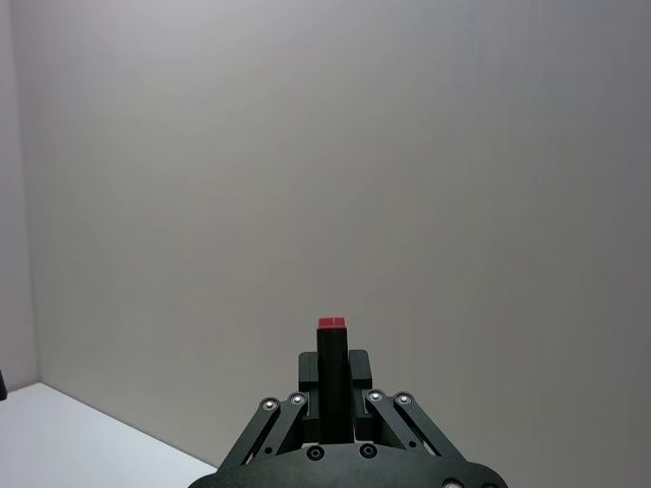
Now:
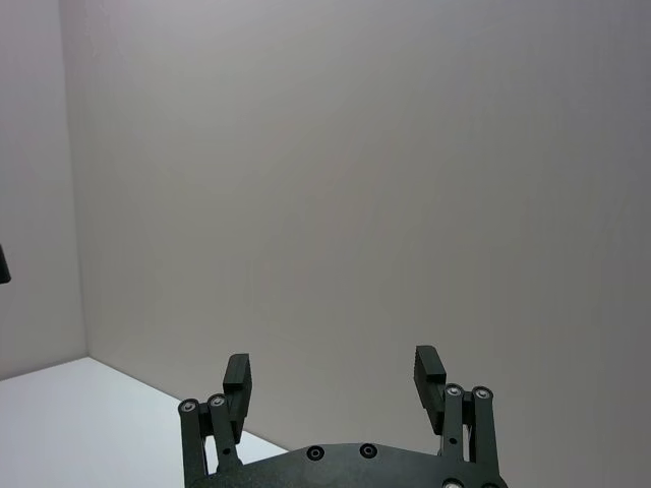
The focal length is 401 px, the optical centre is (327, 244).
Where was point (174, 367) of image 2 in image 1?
[133, 394]
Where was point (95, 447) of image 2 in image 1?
[55, 485]
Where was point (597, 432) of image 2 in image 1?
[510, 457]
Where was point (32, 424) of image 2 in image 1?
out of view
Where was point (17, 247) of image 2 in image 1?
out of view
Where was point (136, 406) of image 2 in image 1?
[96, 437]
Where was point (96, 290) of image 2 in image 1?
[48, 316]
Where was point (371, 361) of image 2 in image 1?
hidden
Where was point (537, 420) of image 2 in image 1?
[463, 447]
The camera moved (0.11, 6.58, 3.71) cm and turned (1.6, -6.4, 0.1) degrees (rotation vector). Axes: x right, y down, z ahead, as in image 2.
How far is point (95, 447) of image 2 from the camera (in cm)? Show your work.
Same point in image 1: (55, 485)
Lens distortion: small
Corrected for the turn = (55, 485) rotated by (-1.6, 6.4, -0.1) degrees = (113, 484)
Shift in y = 484 − 447 = 37 px
Pixels from centre = 484 − 244 = 240 px
Depth = (focal length × move down − pixels from centre × move ahead) ÷ shift = (401 × 6.58 − 240 × 3.71) ÷ 37 = (2638.58 − 890.4) ÷ 37 = 1748.18 ÷ 37 = 47.2 cm
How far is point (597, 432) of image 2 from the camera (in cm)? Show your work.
Same point in image 1: (510, 457)
Lens distortion: small
Corrected for the turn = (510, 457) rotated by (-1.6, 6.4, -0.1) degrees = (571, 485)
Shift in y = 485 − 432 = 53 px
Pixels from centre = 485 − 244 = 241 px
Depth = (focal length × move down − pixels from centre × move ahead) ÷ shift = (401 × 6.58 − 241 × 3.71) ÷ 53 = (2638.58 − 894.11) ÷ 53 = 1744.47 ÷ 53 = 32.9 cm
